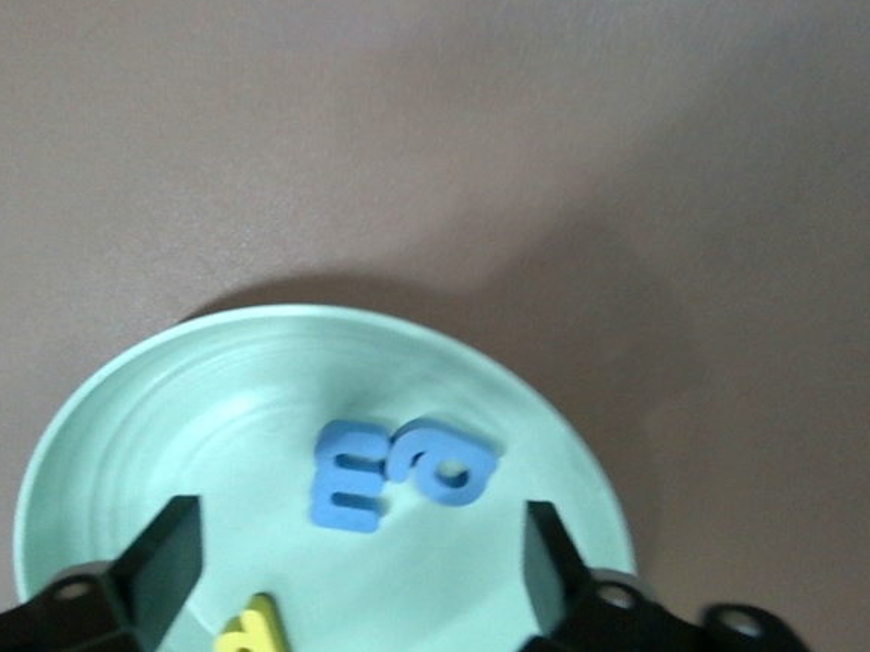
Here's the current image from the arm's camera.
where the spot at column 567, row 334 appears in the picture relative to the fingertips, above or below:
Above.
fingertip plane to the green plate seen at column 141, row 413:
3.4 centimetres.
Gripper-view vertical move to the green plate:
Up.
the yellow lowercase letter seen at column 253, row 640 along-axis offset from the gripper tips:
4.3 centimetres.
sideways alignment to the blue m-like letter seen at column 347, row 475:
0.8 centimetres left.
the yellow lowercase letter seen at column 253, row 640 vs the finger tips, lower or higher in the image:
Lower.
